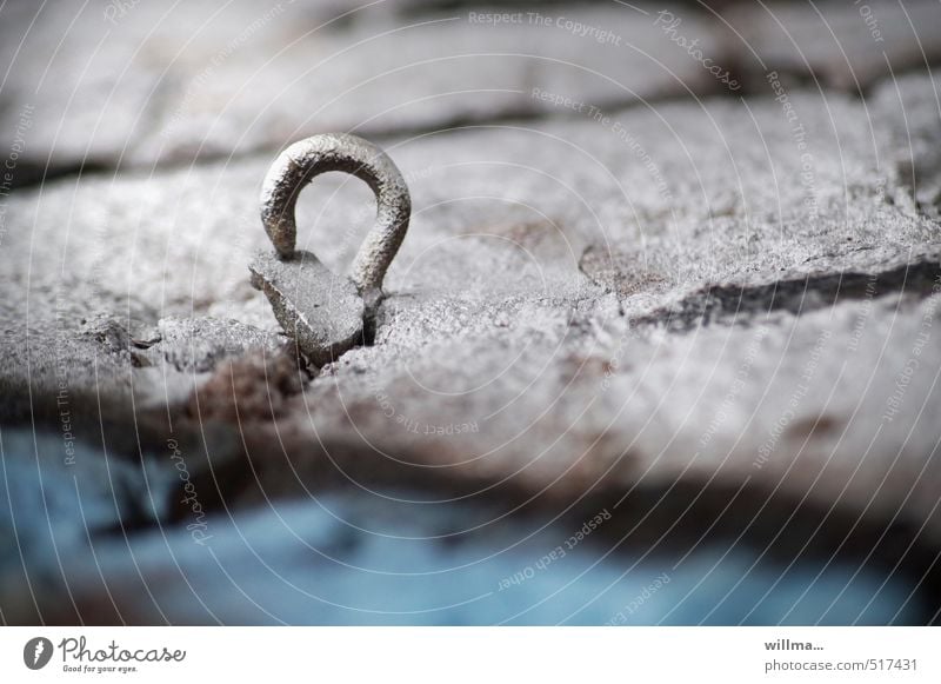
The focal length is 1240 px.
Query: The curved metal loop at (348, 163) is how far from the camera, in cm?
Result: about 18.2 cm
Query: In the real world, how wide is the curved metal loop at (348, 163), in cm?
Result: about 2.2 cm
